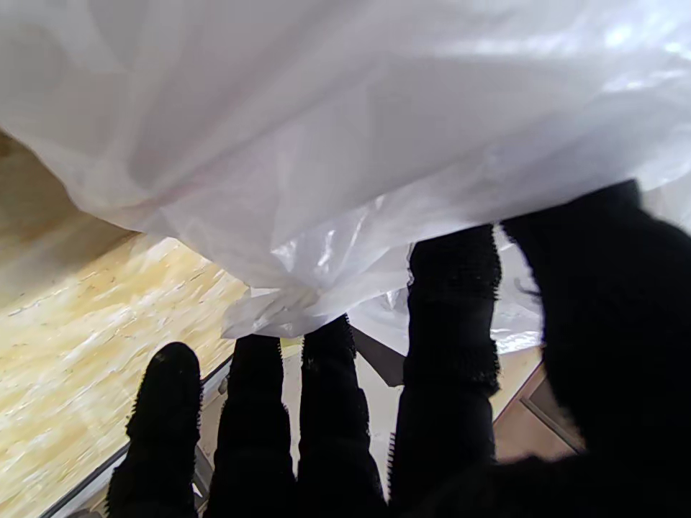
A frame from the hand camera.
Q: What's the camera's distance to the spot at pixel column 37, row 288? (Unit: cm) Answer in JSON.
A: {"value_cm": 13.6}
Q: Please tell me the depth of the spot at pixel column 55, row 429 as seen from the camera. (Unit: cm) Answer in JSON.
A: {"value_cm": 25.7}
Q: Who's closer to the camera, the spot at pixel column 229, row 287 or the spot at pixel column 39, row 247? Answer in JSON.
A: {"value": "spot at pixel column 39, row 247"}
Q: From this vantage point, how far off is the spot at pixel column 217, row 275? (Unit: cm) Answer in JSON.
A: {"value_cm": 25.3}
Q: I'd like to know which is nearer the camera: the spot at pixel column 162, row 253 or the spot at pixel column 157, row 342. Answer in JSON.
A: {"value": "spot at pixel column 162, row 253"}
